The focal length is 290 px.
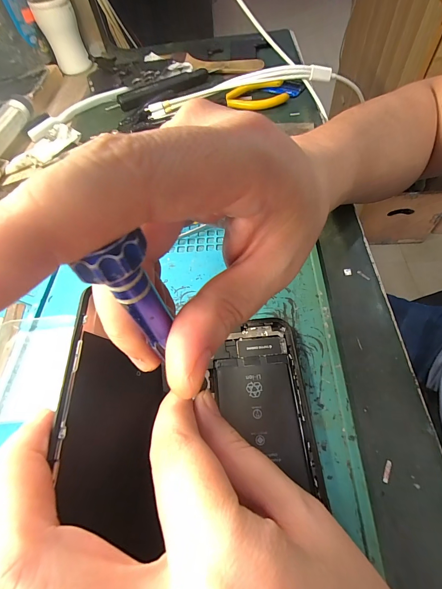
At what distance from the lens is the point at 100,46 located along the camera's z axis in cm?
44.5

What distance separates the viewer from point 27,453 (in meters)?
0.090

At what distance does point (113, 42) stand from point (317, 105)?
378 millimetres

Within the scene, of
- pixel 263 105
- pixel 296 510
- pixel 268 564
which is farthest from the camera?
pixel 263 105

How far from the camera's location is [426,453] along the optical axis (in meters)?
0.150

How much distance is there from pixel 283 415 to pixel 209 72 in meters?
0.440

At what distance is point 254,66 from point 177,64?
4.07 inches

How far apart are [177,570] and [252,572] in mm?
20

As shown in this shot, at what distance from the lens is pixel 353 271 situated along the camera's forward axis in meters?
0.208

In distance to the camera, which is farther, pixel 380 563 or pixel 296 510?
pixel 380 563

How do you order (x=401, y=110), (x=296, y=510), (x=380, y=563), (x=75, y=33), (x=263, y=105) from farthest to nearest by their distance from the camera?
(x=75, y=33)
(x=263, y=105)
(x=401, y=110)
(x=380, y=563)
(x=296, y=510)

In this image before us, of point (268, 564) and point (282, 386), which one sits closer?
point (268, 564)

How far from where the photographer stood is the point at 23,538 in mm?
71

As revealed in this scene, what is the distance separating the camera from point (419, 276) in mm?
1134

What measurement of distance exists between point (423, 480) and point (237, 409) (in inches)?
3.82

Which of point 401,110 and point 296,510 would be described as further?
point 401,110

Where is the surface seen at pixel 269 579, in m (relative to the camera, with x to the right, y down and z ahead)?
(0.011, 0.066, 0.069)

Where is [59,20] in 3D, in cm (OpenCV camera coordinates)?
(-21.9, -37.4, 38.3)

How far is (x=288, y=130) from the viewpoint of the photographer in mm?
302

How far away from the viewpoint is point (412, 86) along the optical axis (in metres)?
0.245

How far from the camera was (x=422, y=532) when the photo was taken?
0.136 meters

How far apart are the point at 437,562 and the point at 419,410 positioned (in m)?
0.064

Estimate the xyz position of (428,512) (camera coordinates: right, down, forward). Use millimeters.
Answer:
(99, 104, 138)
